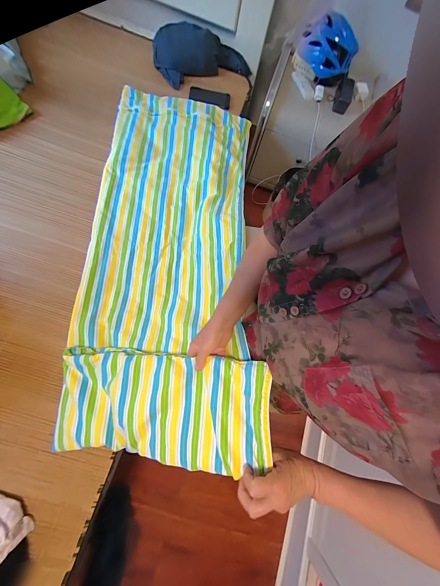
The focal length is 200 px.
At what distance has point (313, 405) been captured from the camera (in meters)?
0.242

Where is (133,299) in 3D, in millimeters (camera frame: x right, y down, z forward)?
(-249, 20, 581)

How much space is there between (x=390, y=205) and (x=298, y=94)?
3.329ft

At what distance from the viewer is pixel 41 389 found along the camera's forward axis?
1.667 ft

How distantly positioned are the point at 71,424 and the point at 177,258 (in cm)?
48.8

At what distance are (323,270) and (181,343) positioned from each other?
1.227 ft

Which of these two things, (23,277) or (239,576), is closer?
(23,277)

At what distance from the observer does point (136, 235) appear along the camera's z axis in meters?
0.621

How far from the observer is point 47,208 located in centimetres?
64.6

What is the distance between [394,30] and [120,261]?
1.382 m

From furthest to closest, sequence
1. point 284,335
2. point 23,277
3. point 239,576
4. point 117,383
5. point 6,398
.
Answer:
1. point 239,576
2. point 23,277
3. point 6,398
4. point 117,383
5. point 284,335

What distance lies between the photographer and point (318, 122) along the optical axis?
0.860 metres

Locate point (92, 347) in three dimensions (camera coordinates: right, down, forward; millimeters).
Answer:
(-331, 142, 524)

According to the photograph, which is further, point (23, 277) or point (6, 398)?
point (23, 277)

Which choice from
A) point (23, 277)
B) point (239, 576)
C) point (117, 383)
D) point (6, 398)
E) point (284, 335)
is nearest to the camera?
point (284, 335)

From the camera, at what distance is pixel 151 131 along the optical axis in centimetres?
74.0

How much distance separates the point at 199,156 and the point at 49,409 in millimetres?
890

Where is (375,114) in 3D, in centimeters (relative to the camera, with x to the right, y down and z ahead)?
(14.8, -17.0, 19.2)

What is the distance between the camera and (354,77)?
0.867 m

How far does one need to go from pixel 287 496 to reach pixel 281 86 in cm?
130.8

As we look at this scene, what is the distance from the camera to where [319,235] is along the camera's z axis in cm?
24.3

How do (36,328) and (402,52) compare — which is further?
(402,52)

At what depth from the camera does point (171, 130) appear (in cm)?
73.4
